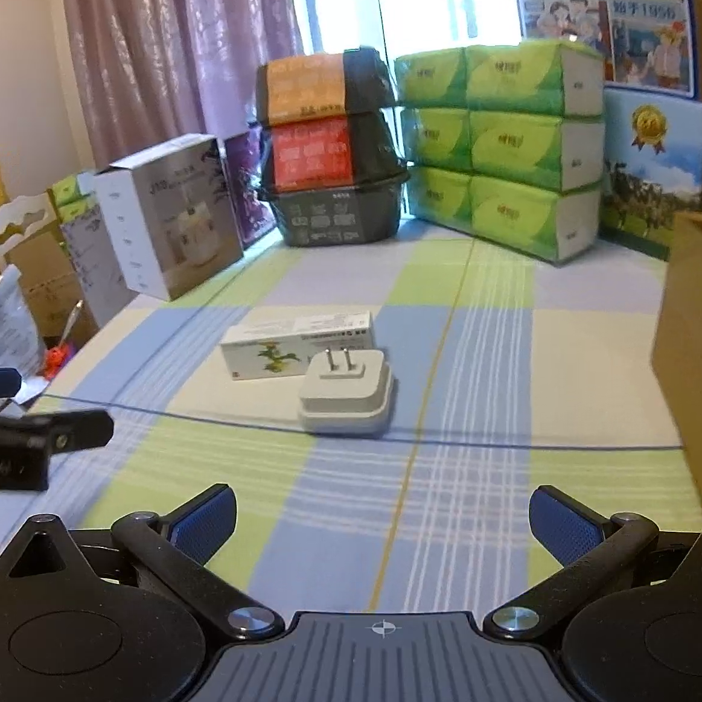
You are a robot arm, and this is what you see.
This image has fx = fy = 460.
[request] If the camera were level and pointing due north, would the green-and-white carton near [542, 151] be toward the east or west?
[reply] East
[request] Would the green-and-white carton near [542, 151] be in the half of this photo touching the neighbouring image if the neighbour went on the right?
[reply] Yes
